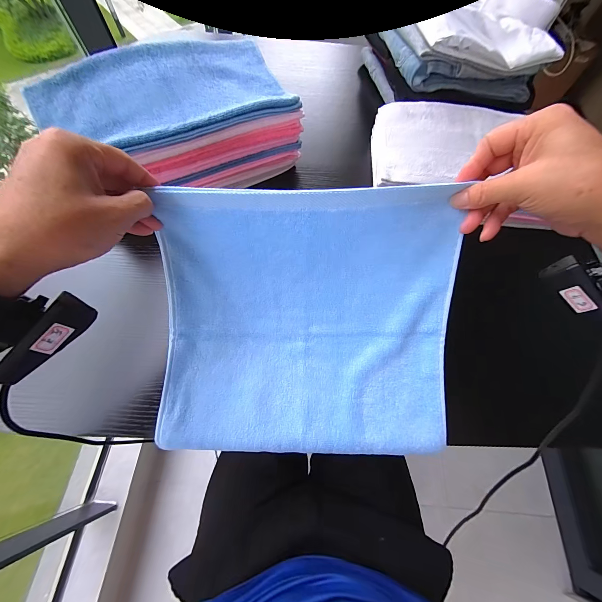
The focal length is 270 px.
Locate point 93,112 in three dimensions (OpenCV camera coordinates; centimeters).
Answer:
(-27.6, -25.1, 35.6)

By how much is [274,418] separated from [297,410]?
2.8cm

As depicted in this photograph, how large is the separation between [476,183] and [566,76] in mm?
2070

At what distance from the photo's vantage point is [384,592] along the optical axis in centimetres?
33.1

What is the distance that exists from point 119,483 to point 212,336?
0.764 m

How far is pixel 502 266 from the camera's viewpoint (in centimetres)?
43.6

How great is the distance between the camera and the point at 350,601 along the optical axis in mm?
319

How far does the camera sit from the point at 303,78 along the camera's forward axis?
62.2 centimetres

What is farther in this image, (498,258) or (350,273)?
(498,258)

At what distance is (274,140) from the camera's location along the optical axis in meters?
0.416

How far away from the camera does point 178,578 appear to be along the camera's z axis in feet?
1.228

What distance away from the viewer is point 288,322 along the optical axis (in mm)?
343

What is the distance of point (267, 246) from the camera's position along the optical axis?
0.308 m

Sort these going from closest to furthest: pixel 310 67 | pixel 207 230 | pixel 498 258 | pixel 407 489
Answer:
pixel 207 230 → pixel 498 258 → pixel 407 489 → pixel 310 67

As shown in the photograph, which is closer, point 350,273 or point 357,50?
point 350,273

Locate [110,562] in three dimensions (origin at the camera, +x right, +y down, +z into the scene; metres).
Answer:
(-0.506, 0.694, 0.709)

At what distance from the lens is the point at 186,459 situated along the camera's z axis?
97.7cm

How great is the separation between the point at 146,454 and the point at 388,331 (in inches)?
34.90

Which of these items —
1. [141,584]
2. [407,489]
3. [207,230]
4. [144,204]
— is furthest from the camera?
[141,584]

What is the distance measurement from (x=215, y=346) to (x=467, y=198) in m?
0.324

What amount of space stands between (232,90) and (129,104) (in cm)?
14.0

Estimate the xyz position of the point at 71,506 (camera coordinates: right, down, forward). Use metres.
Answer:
(-0.647, 0.578, 0.752)

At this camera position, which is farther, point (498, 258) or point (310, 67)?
point (310, 67)
